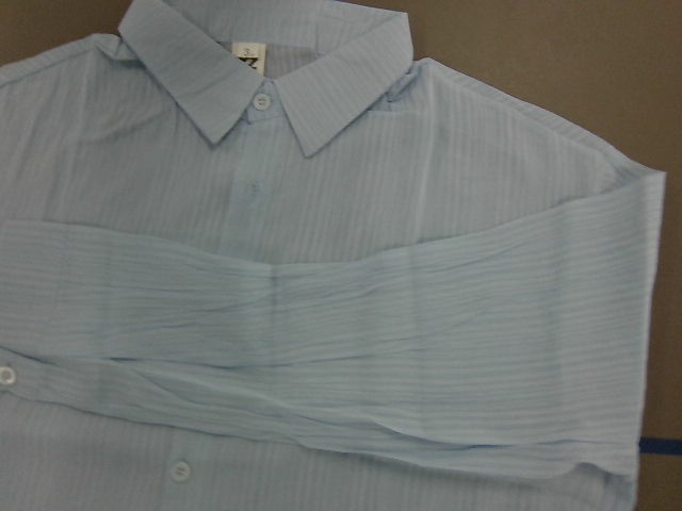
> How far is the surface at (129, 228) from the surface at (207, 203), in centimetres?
5.5 cm.
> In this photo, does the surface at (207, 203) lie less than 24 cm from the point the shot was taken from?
Nope.
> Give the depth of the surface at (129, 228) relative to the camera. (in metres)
0.338 m.
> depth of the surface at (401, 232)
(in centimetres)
33.5 cm.
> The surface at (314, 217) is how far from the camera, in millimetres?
338 mm.
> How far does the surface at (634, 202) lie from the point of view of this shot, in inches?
12.7 in.
